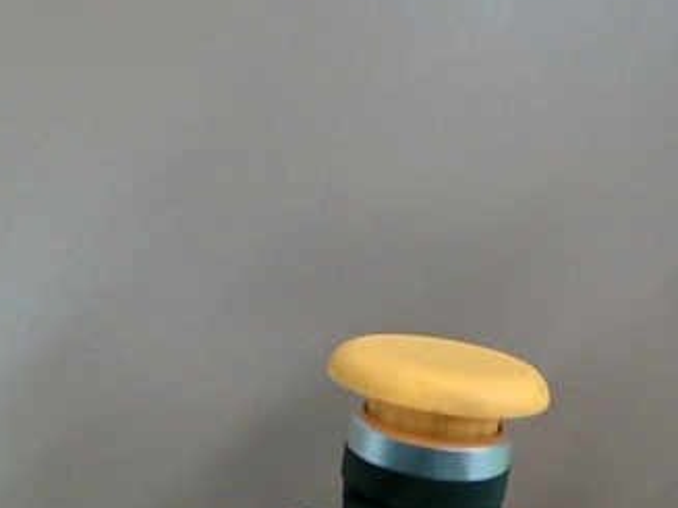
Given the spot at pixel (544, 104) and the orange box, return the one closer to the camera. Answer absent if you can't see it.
absent
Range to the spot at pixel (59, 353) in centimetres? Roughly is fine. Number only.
46
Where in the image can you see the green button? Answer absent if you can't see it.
absent
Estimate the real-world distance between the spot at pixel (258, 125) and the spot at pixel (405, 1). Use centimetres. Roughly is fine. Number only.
10
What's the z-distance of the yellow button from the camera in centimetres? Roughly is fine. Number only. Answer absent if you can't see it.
14
